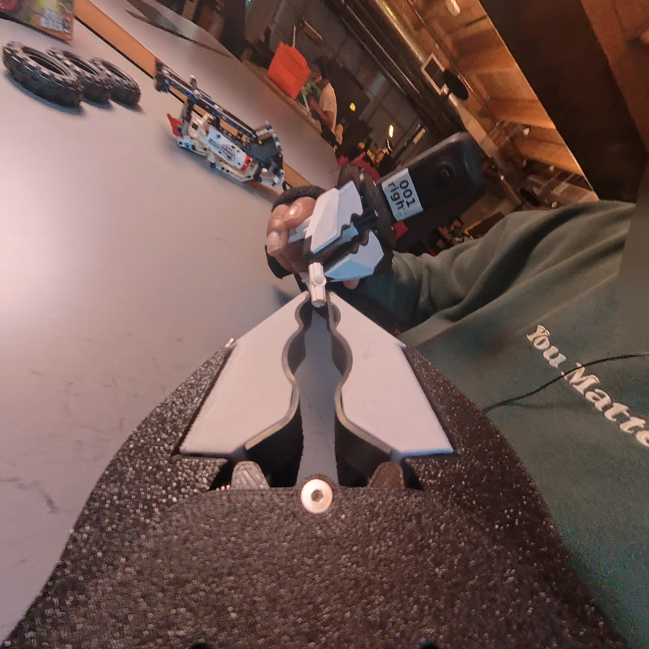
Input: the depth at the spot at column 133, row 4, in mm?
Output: Looks like 629 mm.
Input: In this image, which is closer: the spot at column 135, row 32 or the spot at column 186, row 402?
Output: Looks like the spot at column 186, row 402.
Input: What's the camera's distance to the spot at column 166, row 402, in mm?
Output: The camera is 77 mm from the spot at column 166, row 402.
